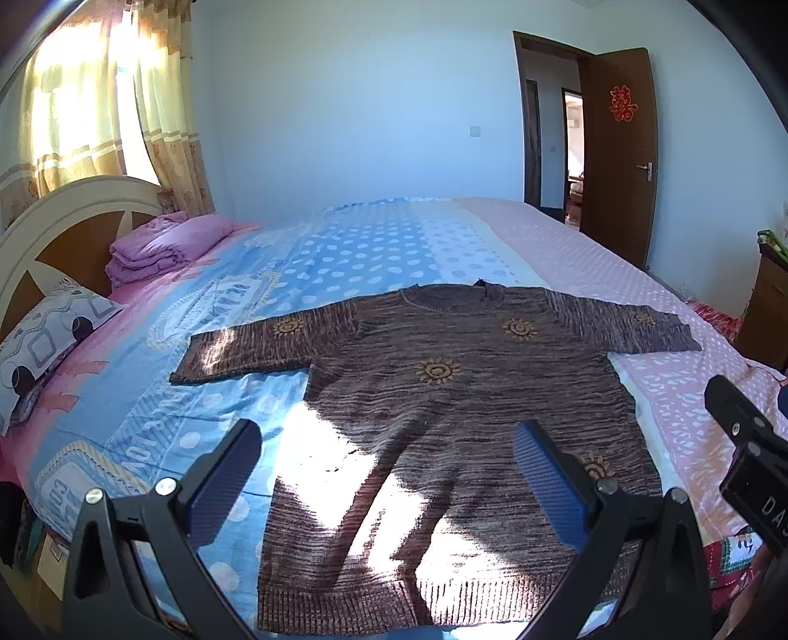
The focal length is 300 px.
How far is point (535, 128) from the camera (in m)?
2.925
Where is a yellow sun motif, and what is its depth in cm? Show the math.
Position in the image: (436, 369)
Opposite edges: (418, 371), (459, 371)
Span in pixels = 459 - 418 = 41 px
True span ≈ 4.8 cm
Distance from the camera = focal length * true span / span in pixels = 300 * 4.8 / 41 = 35.1 cm
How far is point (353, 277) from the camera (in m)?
0.625
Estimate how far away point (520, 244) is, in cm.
73.8
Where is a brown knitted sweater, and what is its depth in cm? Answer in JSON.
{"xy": [406, 516], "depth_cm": 21.2}
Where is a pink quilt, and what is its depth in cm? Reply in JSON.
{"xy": [575, 265], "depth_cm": 60.4}
